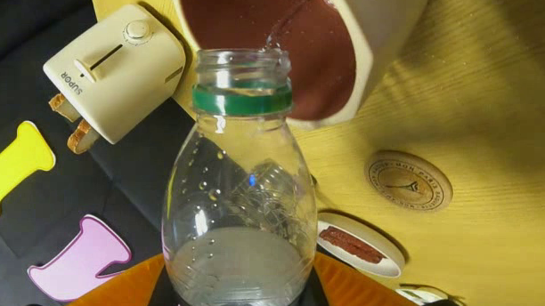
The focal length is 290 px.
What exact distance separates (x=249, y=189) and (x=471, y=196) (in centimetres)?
23.0

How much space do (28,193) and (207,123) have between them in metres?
0.73

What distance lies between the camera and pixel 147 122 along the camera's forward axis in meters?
0.63

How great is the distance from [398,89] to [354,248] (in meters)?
0.32

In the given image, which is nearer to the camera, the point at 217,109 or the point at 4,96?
the point at 217,109

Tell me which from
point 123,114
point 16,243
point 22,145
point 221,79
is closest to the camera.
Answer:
point 221,79

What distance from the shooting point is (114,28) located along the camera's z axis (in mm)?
284

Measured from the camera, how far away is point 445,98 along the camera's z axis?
0.539 ft

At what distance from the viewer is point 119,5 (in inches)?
15.36

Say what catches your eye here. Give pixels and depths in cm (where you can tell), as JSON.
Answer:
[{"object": "bottle", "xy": [239, 223], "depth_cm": 9.1}, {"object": "table", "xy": [538, 100]}, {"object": "cup", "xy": [303, 23]}, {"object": "small dish", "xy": [358, 244], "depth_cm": 39.3}, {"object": "small toaster", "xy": [114, 73], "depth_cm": 27.9}, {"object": "round wooden coaster", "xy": [410, 181]}]

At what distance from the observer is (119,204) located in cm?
57.1

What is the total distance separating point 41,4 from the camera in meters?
0.55

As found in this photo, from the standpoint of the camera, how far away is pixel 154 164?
0.61 m

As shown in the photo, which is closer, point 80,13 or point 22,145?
point 22,145

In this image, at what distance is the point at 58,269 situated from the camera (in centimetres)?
49.7

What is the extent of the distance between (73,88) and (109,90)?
0.147 ft

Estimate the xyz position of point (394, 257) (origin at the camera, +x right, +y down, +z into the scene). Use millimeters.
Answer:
(169, 163, 349)

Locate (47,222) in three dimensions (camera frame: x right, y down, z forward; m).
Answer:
(-0.521, 0.202, 0.519)
